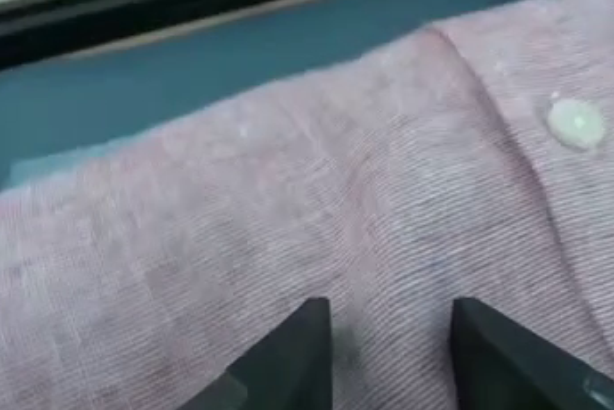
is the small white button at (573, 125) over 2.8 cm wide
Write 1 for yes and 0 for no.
0
